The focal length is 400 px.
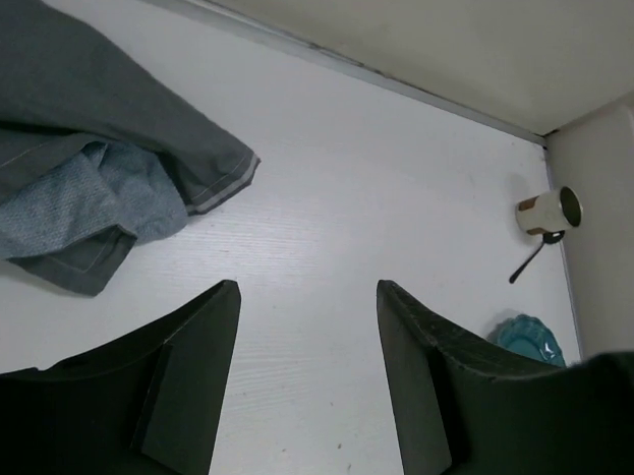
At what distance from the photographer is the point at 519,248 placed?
715mm

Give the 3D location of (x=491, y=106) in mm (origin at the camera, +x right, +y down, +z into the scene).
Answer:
(328, -247, 745)

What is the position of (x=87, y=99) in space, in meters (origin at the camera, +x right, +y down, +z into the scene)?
(-0.179, -0.107, 0.310)

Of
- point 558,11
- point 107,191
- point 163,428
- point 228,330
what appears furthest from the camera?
point 558,11

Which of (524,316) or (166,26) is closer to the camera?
(166,26)

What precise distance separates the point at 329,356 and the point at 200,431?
367mm

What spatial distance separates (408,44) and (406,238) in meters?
0.280

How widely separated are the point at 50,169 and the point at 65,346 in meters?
0.148

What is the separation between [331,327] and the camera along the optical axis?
1.528 feet

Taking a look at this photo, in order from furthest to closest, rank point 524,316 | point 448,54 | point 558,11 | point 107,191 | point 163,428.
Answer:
1. point 524,316
2. point 448,54
3. point 558,11
4. point 107,191
5. point 163,428

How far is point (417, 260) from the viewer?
565 millimetres

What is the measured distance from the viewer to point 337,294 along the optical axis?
1.573ft

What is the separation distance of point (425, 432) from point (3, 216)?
320 millimetres

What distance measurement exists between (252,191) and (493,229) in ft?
1.460

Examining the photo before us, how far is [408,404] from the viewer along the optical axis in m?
0.098

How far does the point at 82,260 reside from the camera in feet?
1.093

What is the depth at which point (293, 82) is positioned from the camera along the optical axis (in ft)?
1.721

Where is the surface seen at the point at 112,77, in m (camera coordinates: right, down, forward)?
(-0.171, -0.134, 0.334)

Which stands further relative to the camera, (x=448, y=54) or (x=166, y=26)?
(x=448, y=54)

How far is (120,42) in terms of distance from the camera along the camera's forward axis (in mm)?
415

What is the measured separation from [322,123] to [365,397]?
1.154ft

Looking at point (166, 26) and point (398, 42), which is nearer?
point (166, 26)

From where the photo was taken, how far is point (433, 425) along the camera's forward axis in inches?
3.01
